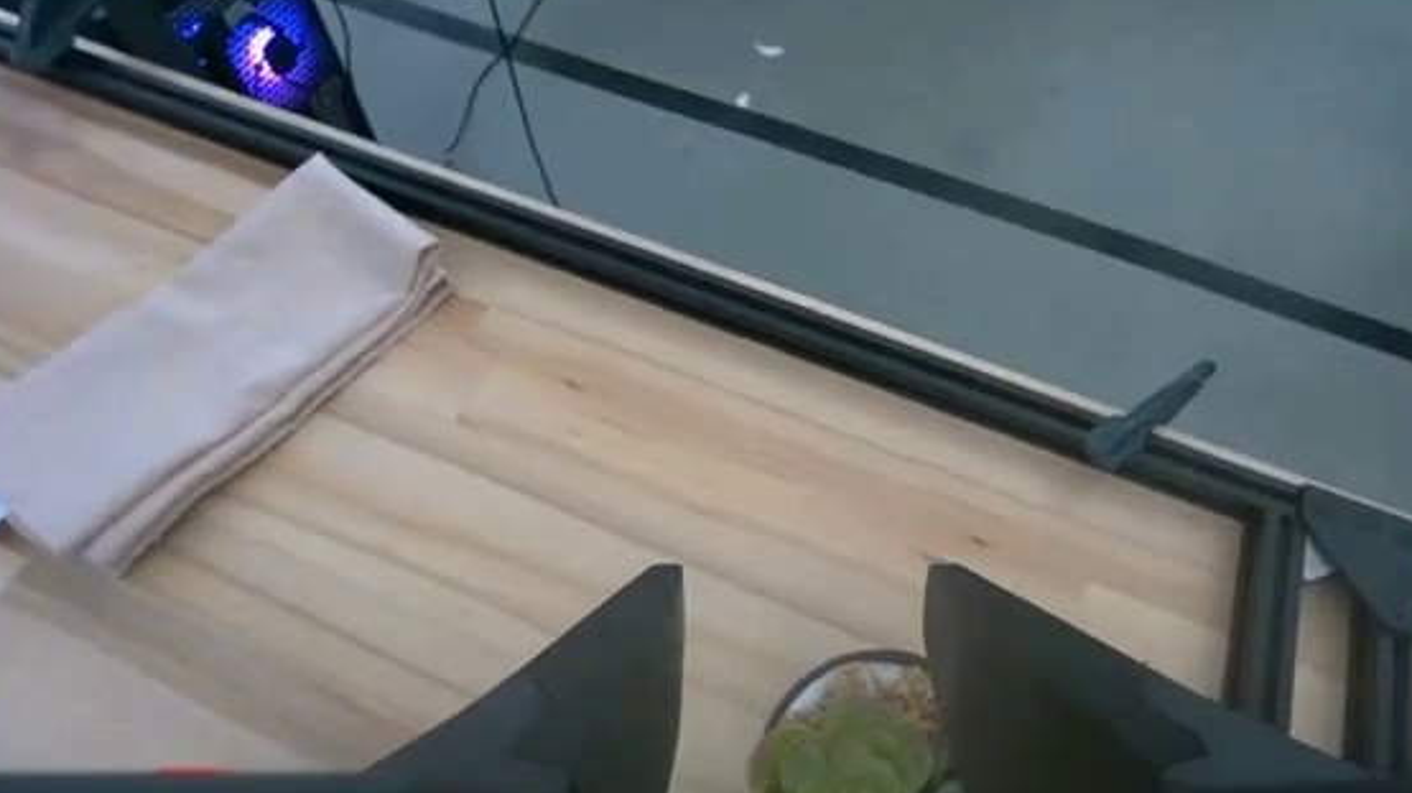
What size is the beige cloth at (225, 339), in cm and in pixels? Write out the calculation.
Actual span ≈ 22.7 cm
Opposite edges: (10, 516), (387, 207)
Span in the image = √((387 - 10)² + (516 - 207)²) = 487 px
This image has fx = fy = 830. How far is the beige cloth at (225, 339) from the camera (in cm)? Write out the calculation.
Depth = focal length · actual span / span in the image = 830 · 22.7 / 487 = 38.7 cm
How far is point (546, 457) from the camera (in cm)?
41.7
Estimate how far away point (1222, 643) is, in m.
0.390
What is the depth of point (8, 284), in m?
0.451
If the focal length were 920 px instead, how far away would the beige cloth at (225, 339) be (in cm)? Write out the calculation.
Depth = focal length · actual span / span in the image = 920 · 22.7 / 487 = 42.9 cm
